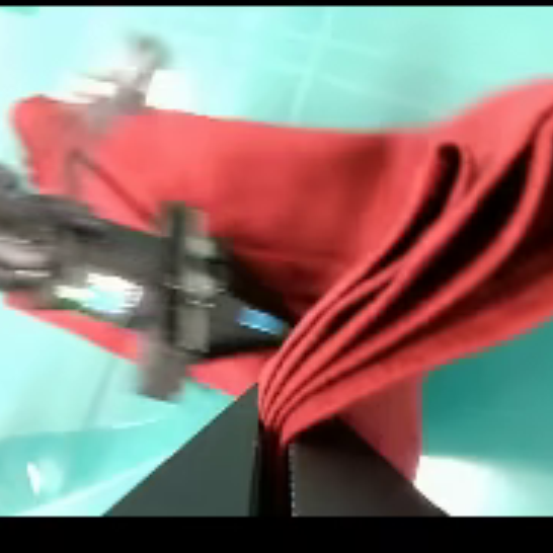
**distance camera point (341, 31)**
453 millimetres.

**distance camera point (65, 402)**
587 millimetres.

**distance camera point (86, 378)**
570 millimetres.

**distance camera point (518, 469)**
368 millimetres.

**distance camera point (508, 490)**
370 millimetres.

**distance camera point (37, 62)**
644 millimetres.

